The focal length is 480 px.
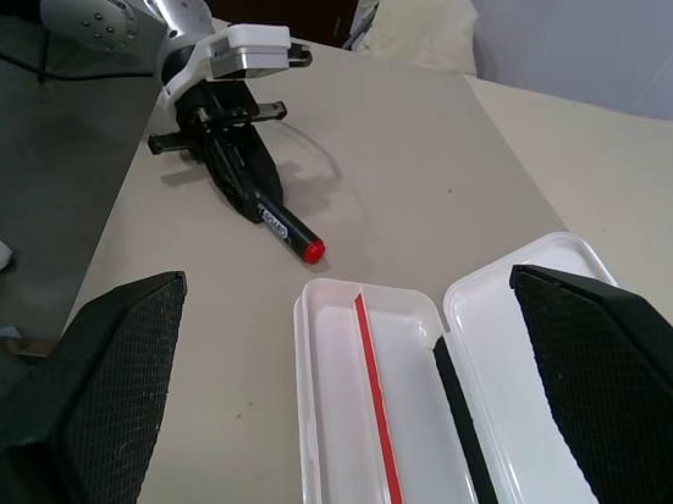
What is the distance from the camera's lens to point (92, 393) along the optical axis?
0.195ft

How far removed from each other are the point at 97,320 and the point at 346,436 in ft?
0.688

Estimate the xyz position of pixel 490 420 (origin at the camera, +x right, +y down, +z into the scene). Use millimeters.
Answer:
(79, 87, 253)

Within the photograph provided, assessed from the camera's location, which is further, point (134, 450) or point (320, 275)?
point (320, 275)

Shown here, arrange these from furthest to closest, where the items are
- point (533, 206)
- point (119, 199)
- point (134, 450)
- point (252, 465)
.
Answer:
point (533, 206), point (119, 199), point (252, 465), point (134, 450)

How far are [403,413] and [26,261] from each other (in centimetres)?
101.2

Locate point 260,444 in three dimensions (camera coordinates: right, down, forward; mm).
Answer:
(-37, 95, 236)

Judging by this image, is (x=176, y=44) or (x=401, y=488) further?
(x=176, y=44)

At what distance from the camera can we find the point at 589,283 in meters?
0.087

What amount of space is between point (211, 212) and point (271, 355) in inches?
4.75

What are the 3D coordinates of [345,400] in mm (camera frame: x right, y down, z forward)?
(5, 84, 271)

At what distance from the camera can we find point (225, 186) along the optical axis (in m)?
0.342

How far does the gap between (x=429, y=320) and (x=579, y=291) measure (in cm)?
24.4

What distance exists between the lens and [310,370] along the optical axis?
25.5 cm

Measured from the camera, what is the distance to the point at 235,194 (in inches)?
13.38

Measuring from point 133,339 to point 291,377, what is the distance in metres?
0.203

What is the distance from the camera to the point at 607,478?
0.075 metres

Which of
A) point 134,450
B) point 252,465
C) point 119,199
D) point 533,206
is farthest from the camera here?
point 533,206

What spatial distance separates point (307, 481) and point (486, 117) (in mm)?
539

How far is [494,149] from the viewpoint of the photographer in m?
0.562

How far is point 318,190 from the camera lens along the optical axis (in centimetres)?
40.0

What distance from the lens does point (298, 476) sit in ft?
0.762
